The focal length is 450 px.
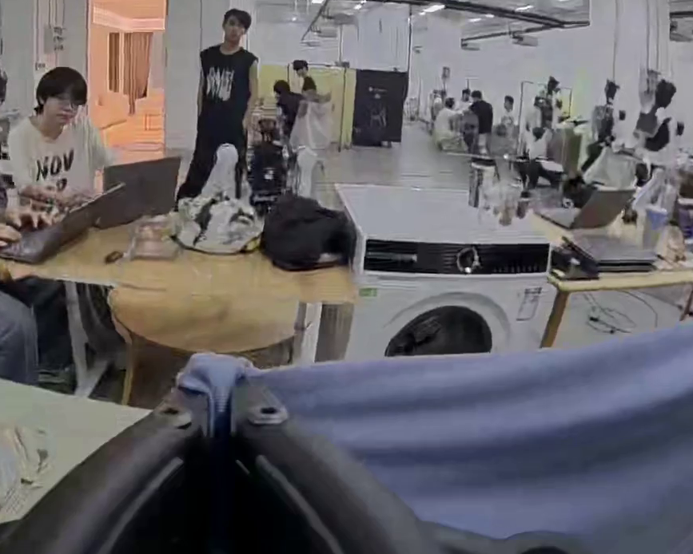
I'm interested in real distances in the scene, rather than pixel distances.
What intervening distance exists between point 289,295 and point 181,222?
0.395 metres

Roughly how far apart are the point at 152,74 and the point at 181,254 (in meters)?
5.075

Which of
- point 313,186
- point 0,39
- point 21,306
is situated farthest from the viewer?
point 0,39

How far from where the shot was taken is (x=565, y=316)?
2.731m

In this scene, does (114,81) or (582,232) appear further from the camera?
(114,81)

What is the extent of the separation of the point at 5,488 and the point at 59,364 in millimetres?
1058

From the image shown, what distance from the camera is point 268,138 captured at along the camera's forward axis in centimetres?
229.0

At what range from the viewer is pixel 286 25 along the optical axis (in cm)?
651.8

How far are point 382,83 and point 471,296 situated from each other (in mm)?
6331

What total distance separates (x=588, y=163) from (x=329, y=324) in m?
4.639

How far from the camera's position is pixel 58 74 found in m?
1.365

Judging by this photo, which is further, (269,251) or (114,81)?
(114,81)

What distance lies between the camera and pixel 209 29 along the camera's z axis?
4.894m

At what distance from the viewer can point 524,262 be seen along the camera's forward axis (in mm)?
1285

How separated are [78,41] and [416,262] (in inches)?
220.08

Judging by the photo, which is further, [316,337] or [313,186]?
[313,186]

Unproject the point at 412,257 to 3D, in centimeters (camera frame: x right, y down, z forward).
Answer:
(17.3, -4.8, 121.3)

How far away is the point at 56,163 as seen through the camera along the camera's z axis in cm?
151.4

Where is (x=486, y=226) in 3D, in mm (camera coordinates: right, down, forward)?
(417, -134, 1331)

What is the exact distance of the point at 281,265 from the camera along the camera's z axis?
1.224 m

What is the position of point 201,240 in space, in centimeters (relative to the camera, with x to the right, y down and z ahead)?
(-39.7, -9.6, 120.6)

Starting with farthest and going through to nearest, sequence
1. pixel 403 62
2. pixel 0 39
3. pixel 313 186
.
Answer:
pixel 403 62, pixel 0 39, pixel 313 186

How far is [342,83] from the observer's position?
659.5cm
